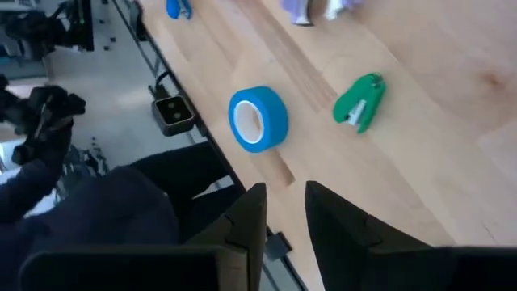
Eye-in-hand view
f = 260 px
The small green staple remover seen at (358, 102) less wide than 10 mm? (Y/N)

N.

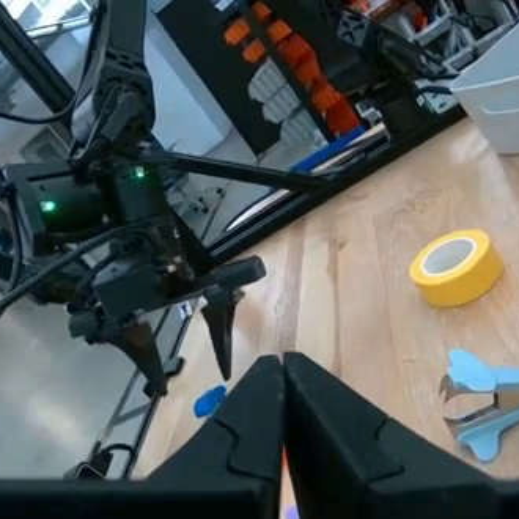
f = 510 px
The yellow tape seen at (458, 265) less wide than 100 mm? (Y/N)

Y.

